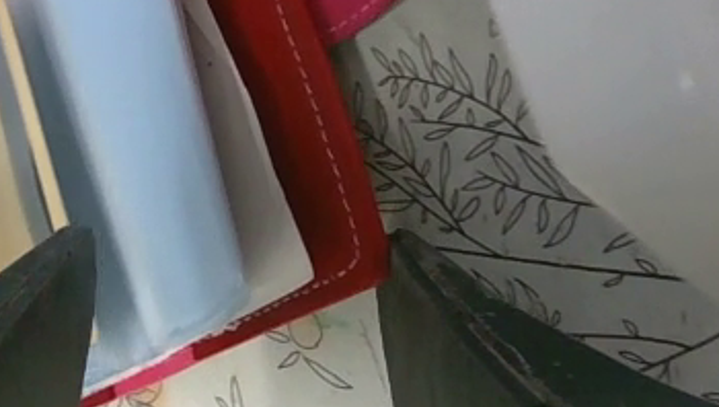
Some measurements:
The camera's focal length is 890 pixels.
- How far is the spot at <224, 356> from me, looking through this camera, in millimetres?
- 188 millimetres
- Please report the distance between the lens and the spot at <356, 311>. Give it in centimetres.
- 16.3 centimetres
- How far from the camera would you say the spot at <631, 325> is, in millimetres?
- 132 millimetres
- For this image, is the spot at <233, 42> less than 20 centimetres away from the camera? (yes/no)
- Yes
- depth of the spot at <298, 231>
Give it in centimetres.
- 15.2 centimetres
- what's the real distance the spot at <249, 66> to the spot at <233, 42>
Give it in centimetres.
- 0.6 centimetres
